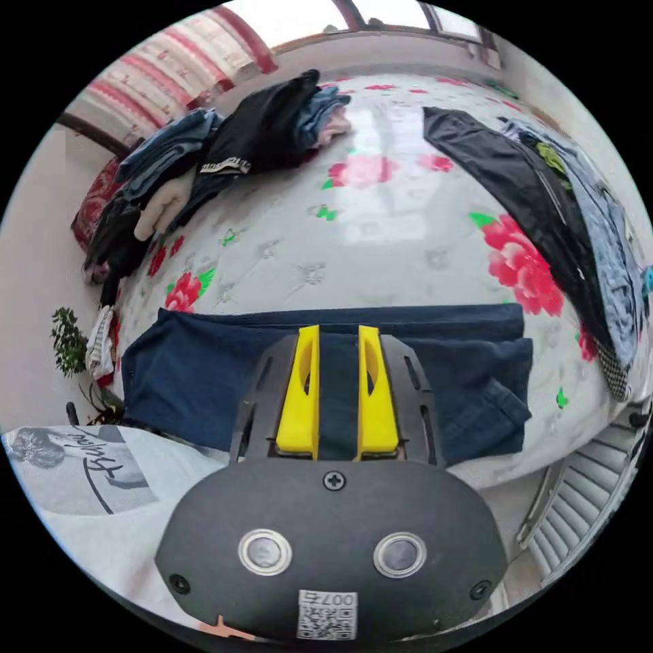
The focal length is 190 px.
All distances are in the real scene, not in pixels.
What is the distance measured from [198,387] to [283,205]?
0.386m

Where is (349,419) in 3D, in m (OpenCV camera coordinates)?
(0.026, 0.107, 0.224)

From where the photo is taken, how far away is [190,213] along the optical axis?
17.30 inches

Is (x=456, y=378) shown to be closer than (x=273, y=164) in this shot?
Yes

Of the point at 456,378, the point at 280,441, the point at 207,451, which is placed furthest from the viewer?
the point at 207,451

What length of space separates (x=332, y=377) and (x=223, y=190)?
597 mm

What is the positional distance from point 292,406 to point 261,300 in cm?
25.7

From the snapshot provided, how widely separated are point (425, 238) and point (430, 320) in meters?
0.126

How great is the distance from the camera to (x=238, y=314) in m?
0.300

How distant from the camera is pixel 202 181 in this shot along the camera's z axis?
0.385m

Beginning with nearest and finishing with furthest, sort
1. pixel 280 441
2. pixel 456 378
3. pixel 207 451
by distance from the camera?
1. pixel 280 441
2. pixel 456 378
3. pixel 207 451

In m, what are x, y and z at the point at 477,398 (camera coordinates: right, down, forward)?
(0.178, 0.077, 0.179)

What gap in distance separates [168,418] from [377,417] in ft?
1.490

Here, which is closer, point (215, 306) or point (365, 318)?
point (365, 318)

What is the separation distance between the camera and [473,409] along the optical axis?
0.584 ft

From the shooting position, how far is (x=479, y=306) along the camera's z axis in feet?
0.662

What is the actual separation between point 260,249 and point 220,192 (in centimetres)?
34.6

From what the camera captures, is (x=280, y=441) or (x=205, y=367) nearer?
(x=280, y=441)

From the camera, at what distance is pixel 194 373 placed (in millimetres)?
304

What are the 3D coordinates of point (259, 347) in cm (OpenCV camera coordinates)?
(-10.4, 2.0, 27.7)

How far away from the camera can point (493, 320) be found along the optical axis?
0.626 feet

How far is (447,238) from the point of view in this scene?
22.9cm

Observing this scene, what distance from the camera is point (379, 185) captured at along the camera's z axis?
0.899 ft
